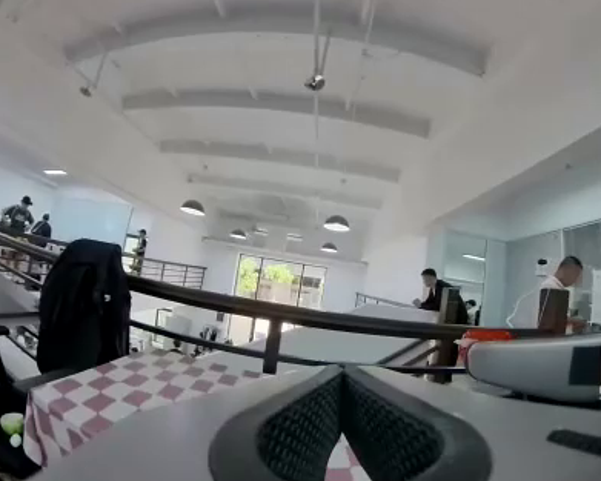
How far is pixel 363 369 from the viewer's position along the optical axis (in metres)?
0.091

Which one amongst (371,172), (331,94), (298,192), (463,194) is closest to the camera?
(463,194)

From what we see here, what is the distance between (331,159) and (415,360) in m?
3.815

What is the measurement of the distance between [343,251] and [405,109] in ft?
12.803

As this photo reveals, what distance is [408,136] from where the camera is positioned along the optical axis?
10.585 feet

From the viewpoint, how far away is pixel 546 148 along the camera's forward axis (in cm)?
102.7

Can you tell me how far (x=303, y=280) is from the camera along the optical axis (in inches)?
237.36

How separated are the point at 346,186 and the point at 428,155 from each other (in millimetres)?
2136

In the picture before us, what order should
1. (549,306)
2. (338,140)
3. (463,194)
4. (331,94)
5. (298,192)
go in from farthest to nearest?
(298,192) > (338,140) > (331,94) > (463,194) > (549,306)

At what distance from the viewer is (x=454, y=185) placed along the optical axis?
7.668 feet

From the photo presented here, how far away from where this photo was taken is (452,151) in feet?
8.105

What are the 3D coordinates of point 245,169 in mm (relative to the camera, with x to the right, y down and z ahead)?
(-1302, -1639, 5335)

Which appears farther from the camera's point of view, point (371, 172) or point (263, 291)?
point (263, 291)

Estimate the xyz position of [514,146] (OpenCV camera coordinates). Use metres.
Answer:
(1.734, -0.832, 1.372)

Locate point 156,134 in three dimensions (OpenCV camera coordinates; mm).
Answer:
(-3150, -2274, 4524)

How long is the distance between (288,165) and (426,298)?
365.1cm

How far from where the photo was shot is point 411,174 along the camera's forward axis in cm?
382.6

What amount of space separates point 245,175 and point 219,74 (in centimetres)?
280.0

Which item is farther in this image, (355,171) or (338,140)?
(355,171)

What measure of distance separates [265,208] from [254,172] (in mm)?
1222

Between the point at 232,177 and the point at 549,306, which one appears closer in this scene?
the point at 549,306

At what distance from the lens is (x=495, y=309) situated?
2958 mm

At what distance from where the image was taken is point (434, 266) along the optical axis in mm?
3150
